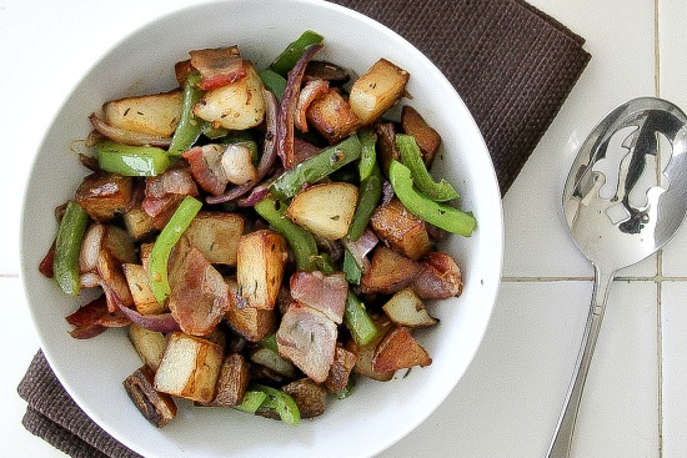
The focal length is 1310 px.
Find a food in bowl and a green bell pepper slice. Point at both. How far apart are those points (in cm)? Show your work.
Food in bowl: pixel (262, 233), depth ~ 61.2 cm
Green bell pepper slice: pixel (169, 245), depth ~ 61.0 cm
Offset across the image ~ 4.4 cm
Depth offset = 61.2 - 61.0 = 0.2 cm
Straight-line distance = sqrt(offset across the image**2 + depth offset**2) = sqrt(4.4**2 + 0.2**2) = 4.4 cm
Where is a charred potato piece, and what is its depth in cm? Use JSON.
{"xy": [145, 114], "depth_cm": 62.3}
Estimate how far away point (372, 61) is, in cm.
62.9
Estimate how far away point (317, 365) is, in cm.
62.0
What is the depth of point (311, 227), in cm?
61.9
